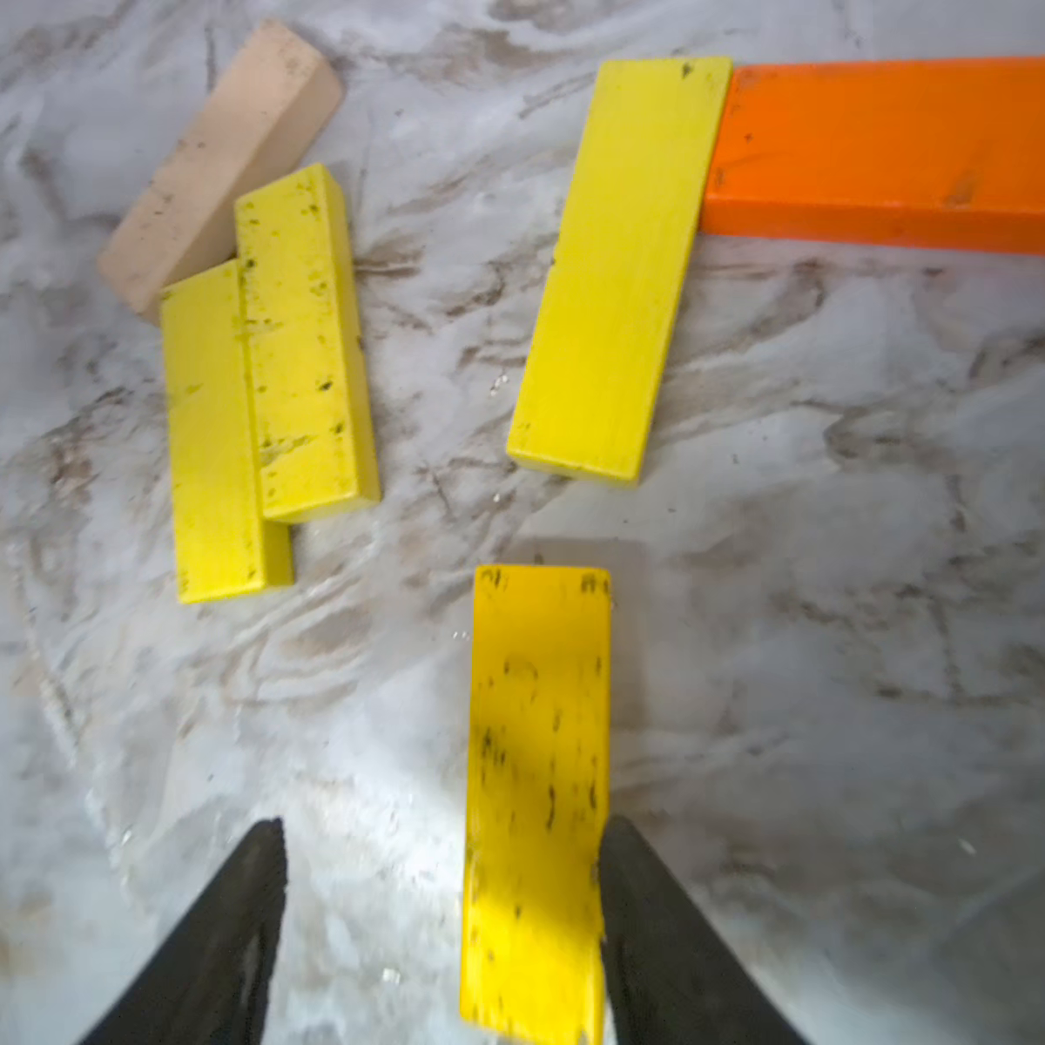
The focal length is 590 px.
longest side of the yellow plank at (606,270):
0.090 metres.
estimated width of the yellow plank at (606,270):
0.029 metres.
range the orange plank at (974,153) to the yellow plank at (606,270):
0.069 metres.
